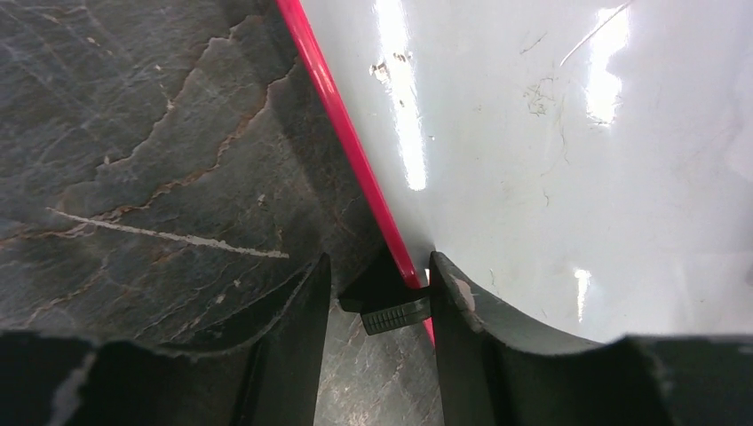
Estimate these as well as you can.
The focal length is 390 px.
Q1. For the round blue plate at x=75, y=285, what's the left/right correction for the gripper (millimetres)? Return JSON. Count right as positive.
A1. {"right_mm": null}

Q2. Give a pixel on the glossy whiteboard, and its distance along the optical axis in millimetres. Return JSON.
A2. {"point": [550, 177], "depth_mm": 140}

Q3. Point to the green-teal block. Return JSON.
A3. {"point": null}

